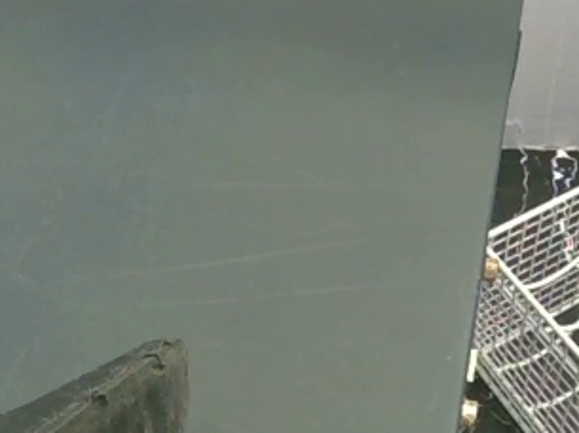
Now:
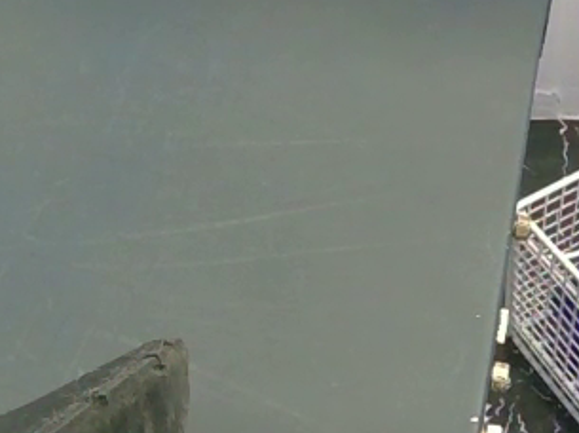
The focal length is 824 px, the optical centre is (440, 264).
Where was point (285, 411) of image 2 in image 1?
out of view
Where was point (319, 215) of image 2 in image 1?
[299, 257]
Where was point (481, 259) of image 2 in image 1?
[453, 303]
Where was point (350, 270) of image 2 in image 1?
[328, 312]
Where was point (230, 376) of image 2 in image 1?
[214, 414]
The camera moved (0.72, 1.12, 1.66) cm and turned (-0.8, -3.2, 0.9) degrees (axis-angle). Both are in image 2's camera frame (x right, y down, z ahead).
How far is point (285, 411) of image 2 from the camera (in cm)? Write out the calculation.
Match in image 1: out of view, so can't triangulate
Depth by eye ≈ 24.7 cm
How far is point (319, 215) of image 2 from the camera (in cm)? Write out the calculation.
Match in image 1: (299, 257)
Lens distortion: small
Without the rotation = (299, 257) rotated by (0.8, 3.2, -0.9) degrees = (346, 247)
Disparity in y = 247 − 215 = 32 px
Pixels from centre = 247 − 264 = -17 px
Depth = (focal length × move down − pixels from centre × move ahead) / disparity = (824 × 1.12 − (-17) × 1.66) / 32 = (922.88 − (-28.22)) / 32 = 951.1 / 32 = 29.7 cm
